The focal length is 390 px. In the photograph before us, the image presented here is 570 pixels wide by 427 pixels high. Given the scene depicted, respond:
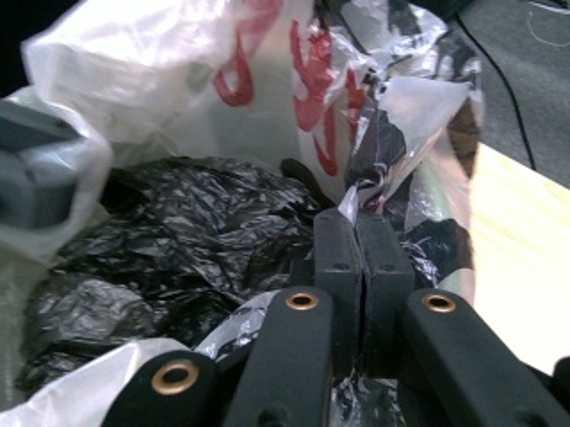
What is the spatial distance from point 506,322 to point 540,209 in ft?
0.383

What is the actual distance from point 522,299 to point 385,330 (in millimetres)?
283

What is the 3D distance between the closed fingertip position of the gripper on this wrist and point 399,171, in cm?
2.7

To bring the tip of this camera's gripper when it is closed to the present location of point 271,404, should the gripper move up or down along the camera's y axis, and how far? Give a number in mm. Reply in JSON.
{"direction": "down", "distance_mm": 17}

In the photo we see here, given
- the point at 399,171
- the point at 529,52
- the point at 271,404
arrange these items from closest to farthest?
the point at 271,404 < the point at 399,171 < the point at 529,52

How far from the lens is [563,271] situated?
0.996 feet

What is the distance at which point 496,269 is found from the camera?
1.024 ft

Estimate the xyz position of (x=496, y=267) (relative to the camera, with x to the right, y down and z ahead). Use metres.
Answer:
(0.178, 0.046, 0.313)

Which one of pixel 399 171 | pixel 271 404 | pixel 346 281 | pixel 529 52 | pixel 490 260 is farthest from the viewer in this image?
pixel 529 52

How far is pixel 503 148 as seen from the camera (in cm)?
111.7

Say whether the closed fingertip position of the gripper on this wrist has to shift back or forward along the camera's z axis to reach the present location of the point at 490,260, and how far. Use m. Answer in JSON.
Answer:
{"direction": "forward", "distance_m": 0.205}

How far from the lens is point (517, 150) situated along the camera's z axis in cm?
110.9

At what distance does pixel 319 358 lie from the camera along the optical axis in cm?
5.6

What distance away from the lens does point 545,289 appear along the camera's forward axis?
29.9 cm

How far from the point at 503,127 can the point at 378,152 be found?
1.251 m

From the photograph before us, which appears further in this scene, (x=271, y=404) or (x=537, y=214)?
(x=537, y=214)

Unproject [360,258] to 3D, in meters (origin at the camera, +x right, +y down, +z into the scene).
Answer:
(0.017, 0.010, 0.083)

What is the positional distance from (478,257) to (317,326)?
0.994 feet

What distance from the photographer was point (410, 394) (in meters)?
0.070

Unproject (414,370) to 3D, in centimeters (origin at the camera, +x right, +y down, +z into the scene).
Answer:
(2.4, 2.9, 6.9)

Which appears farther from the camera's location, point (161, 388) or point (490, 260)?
point (490, 260)

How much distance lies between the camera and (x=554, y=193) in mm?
340

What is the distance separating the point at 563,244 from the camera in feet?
1.033

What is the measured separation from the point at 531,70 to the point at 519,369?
5.105ft

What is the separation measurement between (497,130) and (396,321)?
4.224 feet

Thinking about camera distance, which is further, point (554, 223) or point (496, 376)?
point (554, 223)

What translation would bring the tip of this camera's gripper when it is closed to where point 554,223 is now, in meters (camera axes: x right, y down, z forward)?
(0.223, 0.002, 0.214)
